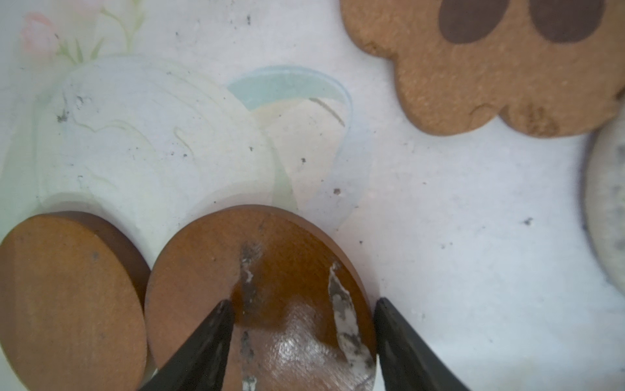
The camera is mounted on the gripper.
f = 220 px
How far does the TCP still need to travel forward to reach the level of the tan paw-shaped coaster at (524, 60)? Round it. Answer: 2 cm
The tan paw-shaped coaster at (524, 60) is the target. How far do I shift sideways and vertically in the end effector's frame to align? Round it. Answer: 8 cm to the right; 9 cm up
